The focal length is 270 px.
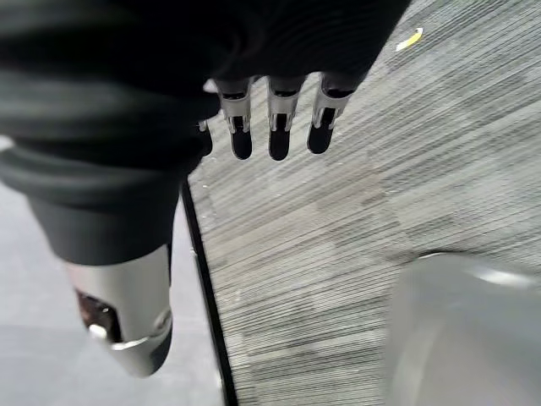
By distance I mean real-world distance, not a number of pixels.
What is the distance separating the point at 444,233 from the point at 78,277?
661mm

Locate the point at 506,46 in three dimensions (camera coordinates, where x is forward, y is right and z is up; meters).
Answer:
(0.538, 0.509, 0.344)

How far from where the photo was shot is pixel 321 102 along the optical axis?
142 mm

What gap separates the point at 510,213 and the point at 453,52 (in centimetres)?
36.9

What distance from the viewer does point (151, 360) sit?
89 mm

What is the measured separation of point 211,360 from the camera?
0.75 meters

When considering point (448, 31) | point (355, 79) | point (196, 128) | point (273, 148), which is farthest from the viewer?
point (448, 31)

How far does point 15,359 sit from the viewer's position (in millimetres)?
415

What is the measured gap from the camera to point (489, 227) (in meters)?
0.53

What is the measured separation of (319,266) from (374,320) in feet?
0.57

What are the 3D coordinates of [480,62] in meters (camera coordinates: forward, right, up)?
(0.561, 0.469, 0.322)

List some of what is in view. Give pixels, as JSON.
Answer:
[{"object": "small yellow scrap", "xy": [410, 40]}]

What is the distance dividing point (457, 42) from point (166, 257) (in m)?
0.79

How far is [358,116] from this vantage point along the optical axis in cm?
68.1

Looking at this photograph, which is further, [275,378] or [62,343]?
[275,378]

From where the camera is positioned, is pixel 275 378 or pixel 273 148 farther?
pixel 275 378

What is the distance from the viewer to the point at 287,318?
73.3 centimetres

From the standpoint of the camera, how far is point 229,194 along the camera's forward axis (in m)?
0.88
